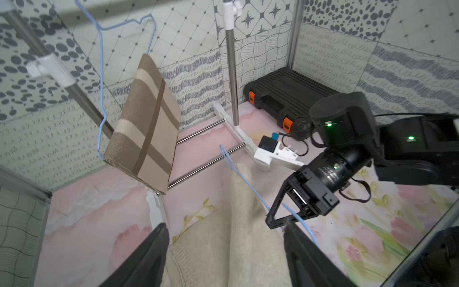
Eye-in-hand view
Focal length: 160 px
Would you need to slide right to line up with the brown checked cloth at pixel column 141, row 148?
nope
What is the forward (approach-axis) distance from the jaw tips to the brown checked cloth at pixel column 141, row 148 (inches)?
10.3
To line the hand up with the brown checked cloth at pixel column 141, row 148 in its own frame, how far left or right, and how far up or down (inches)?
left 7.8, then down 3.8
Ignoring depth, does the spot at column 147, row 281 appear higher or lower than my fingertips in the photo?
lower
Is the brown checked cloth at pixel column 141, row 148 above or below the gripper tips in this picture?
above
